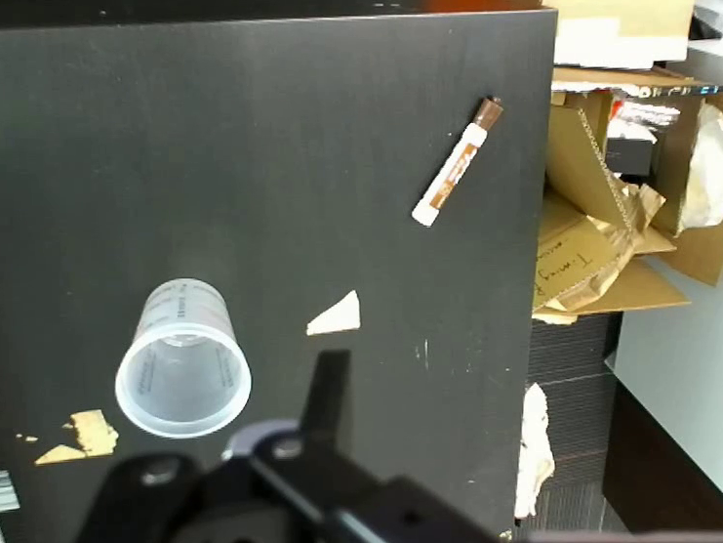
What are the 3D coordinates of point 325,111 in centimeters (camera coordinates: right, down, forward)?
(-2.8, -12.6, 57.5)

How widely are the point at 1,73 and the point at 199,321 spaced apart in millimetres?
218

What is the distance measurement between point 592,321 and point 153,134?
132.3 cm

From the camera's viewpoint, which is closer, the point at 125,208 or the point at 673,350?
the point at 125,208

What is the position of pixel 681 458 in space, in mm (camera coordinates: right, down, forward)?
(681, 398, 1471)

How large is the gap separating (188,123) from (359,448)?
36.3cm

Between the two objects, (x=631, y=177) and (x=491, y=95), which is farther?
(x=631, y=177)

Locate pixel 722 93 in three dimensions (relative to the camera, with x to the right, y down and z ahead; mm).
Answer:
(593, -293, 1152)

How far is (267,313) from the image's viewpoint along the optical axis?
25.29 inches

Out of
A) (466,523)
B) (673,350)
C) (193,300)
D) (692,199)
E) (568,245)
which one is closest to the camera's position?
(466,523)

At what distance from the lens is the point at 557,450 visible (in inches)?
71.39

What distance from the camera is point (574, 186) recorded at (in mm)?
1037

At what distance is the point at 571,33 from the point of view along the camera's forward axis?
115.1 centimetres

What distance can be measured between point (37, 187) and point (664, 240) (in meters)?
1.069

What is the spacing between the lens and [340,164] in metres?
0.595

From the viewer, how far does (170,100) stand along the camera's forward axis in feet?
1.801

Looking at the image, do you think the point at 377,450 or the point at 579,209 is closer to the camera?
the point at 377,450

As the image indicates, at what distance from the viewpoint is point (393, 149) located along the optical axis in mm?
599

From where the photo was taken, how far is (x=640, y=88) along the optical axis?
1040 mm

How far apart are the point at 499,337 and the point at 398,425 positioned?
0.449 feet

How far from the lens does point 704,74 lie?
1244 millimetres

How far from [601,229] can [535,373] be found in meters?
0.661

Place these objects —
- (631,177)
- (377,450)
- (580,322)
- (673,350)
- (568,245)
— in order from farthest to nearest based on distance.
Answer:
(580,322) > (673,350) > (631,177) > (568,245) > (377,450)
